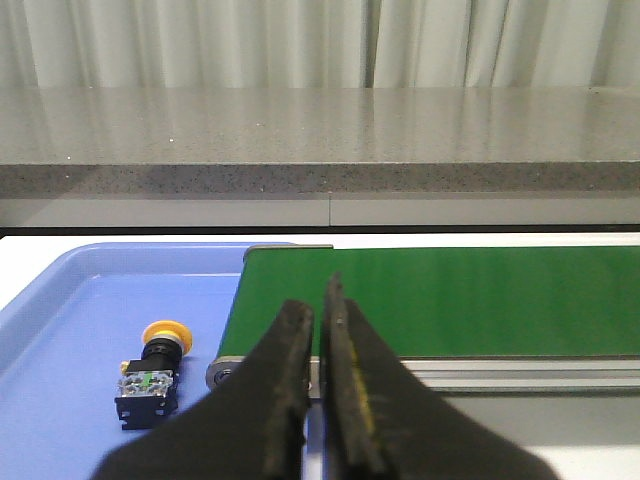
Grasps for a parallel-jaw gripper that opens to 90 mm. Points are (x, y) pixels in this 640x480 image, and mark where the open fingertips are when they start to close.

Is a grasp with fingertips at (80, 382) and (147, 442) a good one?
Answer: No

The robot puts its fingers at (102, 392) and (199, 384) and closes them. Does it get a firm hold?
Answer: Yes

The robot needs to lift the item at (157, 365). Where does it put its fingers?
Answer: [[111, 383], [194, 380]]

